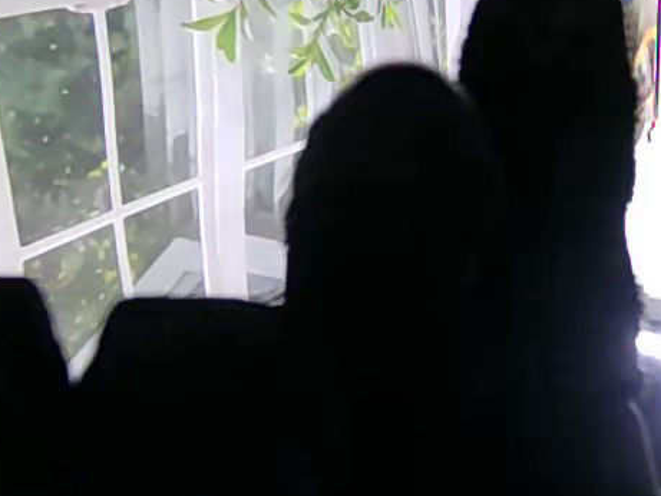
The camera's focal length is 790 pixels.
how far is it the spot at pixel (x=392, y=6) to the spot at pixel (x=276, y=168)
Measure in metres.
0.293 metres

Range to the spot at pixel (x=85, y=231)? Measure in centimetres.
60.2 centimetres

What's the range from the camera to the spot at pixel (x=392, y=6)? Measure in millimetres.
955 millimetres

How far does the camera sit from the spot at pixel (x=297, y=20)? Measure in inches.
30.6 inches

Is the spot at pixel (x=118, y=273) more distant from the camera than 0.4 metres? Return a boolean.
True

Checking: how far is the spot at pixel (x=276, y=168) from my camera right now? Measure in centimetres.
81.0 centimetres

